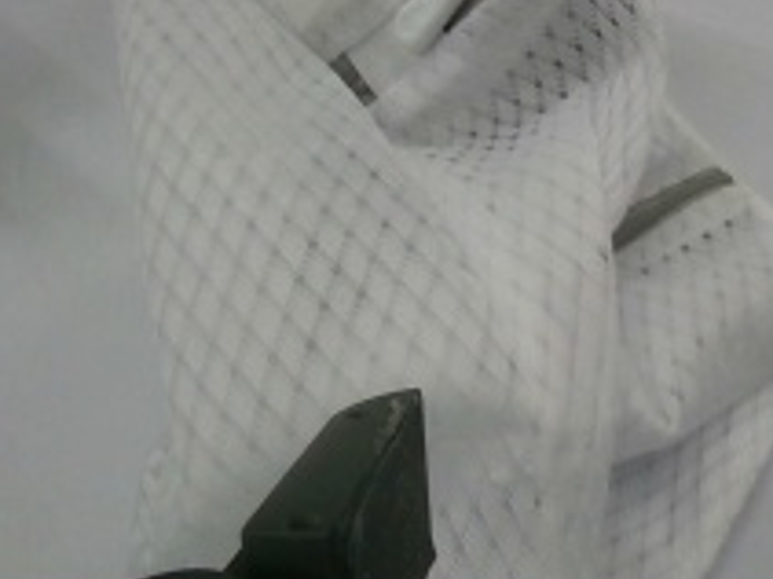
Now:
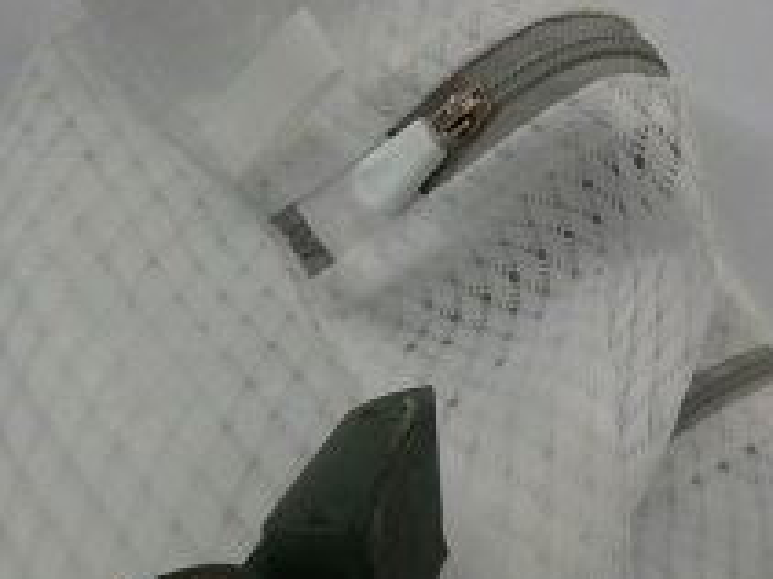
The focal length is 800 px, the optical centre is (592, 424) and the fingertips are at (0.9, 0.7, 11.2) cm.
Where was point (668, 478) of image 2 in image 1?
[642, 259]
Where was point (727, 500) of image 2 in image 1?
[691, 278]
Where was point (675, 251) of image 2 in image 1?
[638, 60]
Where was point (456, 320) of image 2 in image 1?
[472, 138]
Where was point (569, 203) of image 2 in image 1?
[558, 33]
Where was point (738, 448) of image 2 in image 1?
[695, 235]
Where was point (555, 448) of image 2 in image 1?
[554, 242]
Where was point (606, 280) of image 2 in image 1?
[587, 99]
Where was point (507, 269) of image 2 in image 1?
[511, 95]
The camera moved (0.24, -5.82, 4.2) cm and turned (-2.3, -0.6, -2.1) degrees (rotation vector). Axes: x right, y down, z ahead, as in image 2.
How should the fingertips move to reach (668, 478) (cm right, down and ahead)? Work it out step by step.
In image 1: (642, 259)
Lens distortion: small
Without the rotation = (642, 259) rotated by (2.3, 0.6, 2.1) degrees = (658, 227)
Parallax in y = 227 − 478 = -251 px
Pixels from centre = 227 − 424 = -197 px
Depth = (focal length × move down − pixels from centre × move ahead) ÷ parallax = (800 × (-5.82) − (-197) × 4.2) ÷ (-251) = (-4656 − (-827.4)) ÷ (-251) = -3828.6 ÷ (-251) = 15.3 cm
Right of the camera = (x − centre x) × depth ÷ focal length = (668 − 592) × 15.3 ÷ 800 = 1.5 cm
Down from the camera = (y − centre y) × depth ÷ focal length = (478 − 424) × 15.3 ÷ 800 = 1.0 cm
Offset = (right, down, depth) − fingertips = (1.5, 1.0, 15.3) − (0.9, 0.7, 11.2) = (0.6, 0.3, 4.1) cm
Between the fingers? no
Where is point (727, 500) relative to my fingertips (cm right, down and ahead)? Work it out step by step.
In image 1: (691, 278)
Lens distortion: small
Without the rotation = (691, 278) rotated by (2.3, 0.6, 2.1) degrees = (706, 248)
Parallax in y = 248 − 500 = -252 px
Pixels from centre = 248 − 424 = -176 px
Depth = (focal length × move down − pixels from centre × move ahead) ÷ parallax = (800 × (-5.82) − (-176) × 4.2) ÷ (-252) = (-4656 − (-739.2)) ÷ (-252) = -3916.8 ÷ (-252) = 15.5 cm
Right of the camera = (x − centre x) × depth ÷ focal length = (727 − 592) × 15.5 ÷ 800 = 2.6 cm
Down from the camera = (y − centre y) × depth ÷ focal length = (500 − 424) × 15.5 ÷ 800 = 1.5 cm
Offset = (right, down, depth) − fingertips = (2.6, 1.5, 15.5) − (0.9, 0.7, 11.2) = (1.7, 0.8, 4.3) cm
Between the fingers? no
